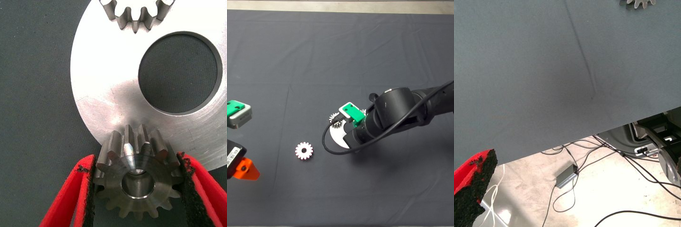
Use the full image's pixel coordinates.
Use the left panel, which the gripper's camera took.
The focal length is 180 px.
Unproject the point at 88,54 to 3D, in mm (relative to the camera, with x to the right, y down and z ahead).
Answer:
(-16, -37, 114)

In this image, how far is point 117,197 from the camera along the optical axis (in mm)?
85

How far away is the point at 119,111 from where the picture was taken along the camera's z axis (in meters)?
0.120

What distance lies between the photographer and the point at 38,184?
0.149 m

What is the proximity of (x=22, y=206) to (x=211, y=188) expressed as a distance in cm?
15.3

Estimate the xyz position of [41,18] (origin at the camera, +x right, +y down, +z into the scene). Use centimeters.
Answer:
(-4.7, -6.2, 11.8)

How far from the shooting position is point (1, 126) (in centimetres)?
14.0

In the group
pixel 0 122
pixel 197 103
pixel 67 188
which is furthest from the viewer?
pixel 0 122

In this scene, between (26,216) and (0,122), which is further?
(26,216)

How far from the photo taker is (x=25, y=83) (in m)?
0.129

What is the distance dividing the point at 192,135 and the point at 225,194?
58 millimetres

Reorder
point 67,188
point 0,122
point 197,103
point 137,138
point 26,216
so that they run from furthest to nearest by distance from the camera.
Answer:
1. point 26,216
2. point 0,122
3. point 197,103
4. point 137,138
5. point 67,188

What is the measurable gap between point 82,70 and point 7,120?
7.1 cm

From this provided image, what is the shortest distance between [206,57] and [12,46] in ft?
0.419

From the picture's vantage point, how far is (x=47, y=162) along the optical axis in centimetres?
14.3

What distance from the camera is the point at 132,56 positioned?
0.112 meters

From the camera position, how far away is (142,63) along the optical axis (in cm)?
11.6

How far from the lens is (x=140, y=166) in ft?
0.261

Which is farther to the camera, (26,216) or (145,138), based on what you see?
(26,216)

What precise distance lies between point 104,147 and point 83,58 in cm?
5.8

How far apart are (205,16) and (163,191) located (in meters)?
0.100

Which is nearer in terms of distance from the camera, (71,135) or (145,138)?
(145,138)

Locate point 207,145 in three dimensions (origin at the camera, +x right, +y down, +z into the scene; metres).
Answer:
(0.063, 0.022, 0.119)
